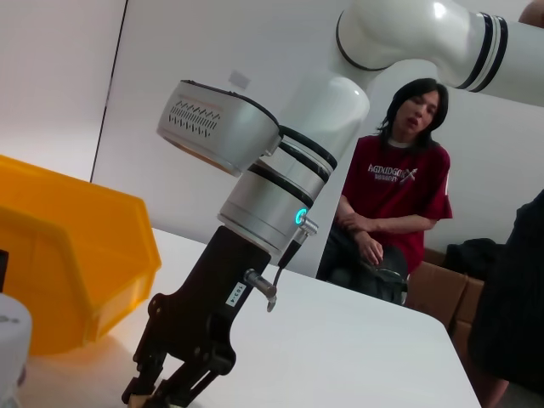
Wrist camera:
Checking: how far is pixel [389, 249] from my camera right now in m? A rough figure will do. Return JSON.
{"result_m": 2.1}
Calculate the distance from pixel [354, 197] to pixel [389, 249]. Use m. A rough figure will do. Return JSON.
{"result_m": 0.3}
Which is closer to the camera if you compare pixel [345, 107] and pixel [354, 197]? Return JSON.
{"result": "pixel [345, 107]"}
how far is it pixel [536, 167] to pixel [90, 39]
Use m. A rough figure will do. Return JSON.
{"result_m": 2.6}
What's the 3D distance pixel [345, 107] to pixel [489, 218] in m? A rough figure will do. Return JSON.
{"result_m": 2.7}
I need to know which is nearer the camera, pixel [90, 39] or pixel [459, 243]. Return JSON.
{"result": "pixel [90, 39]"}
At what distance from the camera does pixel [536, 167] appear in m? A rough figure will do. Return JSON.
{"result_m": 2.8}
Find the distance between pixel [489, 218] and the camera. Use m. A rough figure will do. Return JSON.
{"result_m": 2.8}
